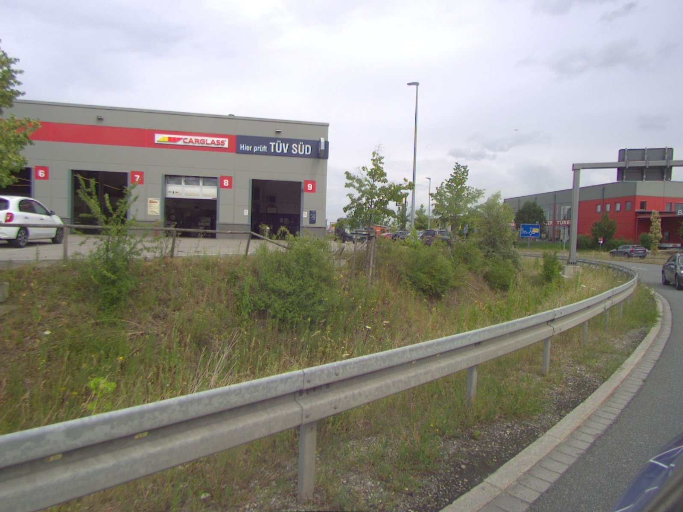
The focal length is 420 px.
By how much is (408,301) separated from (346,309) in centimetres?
325

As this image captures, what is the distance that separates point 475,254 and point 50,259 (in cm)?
1949

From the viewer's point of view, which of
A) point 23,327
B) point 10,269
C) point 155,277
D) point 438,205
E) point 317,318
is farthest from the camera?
point 438,205

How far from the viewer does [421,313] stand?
48.2ft

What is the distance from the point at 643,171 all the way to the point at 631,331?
25904mm

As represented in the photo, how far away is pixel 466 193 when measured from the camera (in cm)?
2104

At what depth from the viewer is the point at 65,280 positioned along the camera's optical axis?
824cm

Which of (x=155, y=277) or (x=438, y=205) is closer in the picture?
(x=155, y=277)

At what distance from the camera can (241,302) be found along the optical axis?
996 cm

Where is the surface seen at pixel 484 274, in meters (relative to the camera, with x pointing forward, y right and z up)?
(22.85, 7.54, -0.93)

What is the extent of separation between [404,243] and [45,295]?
13.0 m

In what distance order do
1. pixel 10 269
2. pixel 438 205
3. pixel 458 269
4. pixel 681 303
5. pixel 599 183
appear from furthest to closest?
pixel 599 183 → pixel 438 205 → pixel 458 269 → pixel 681 303 → pixel 10 269

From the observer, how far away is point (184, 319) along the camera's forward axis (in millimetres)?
8850

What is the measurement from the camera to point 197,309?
375 inches

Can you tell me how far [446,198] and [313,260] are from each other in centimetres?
1234

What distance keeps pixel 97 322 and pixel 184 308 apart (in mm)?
1798

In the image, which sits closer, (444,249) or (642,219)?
(444,249)

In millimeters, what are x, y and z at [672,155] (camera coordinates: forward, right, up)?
(27732, 20948, 6160)

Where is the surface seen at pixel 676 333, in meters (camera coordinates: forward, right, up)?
(8.19, 6.22, -1.39)

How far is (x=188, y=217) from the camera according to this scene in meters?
32.6

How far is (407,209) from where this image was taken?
68088mm

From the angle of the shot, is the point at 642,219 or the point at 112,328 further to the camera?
the point at 642,219

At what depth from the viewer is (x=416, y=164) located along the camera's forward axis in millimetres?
20272
